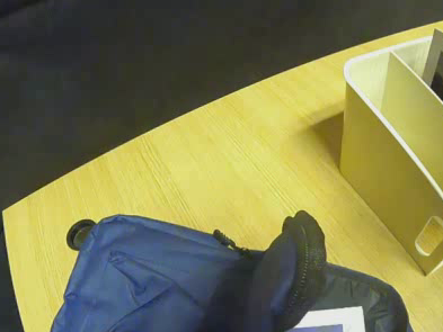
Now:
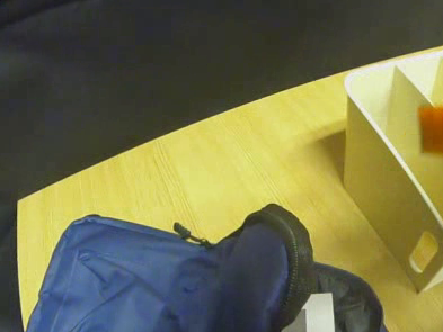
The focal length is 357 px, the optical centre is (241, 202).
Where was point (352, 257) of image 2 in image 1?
[355, 244]
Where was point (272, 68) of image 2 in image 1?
[256, 56]
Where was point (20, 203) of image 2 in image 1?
[6, 213]
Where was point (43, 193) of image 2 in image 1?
[28, 200]
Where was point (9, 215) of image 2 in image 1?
out of view
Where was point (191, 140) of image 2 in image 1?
[178, 134]
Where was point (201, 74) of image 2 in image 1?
[186, 67]
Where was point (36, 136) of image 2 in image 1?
[18, 142]
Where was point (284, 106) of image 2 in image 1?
[270, 94]
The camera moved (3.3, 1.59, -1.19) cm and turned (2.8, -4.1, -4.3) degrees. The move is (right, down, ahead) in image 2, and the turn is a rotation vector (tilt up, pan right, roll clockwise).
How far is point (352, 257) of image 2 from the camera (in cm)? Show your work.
Match in image 1: (355, 244)
Lens distortion: too large to triangulate
Estimated depth ≈ 44.1 cm
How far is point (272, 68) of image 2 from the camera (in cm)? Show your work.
Match in image 1: (256, 56)
Lens distortion: too large to triangulate
Estimated depth ≈ 57.6 cm
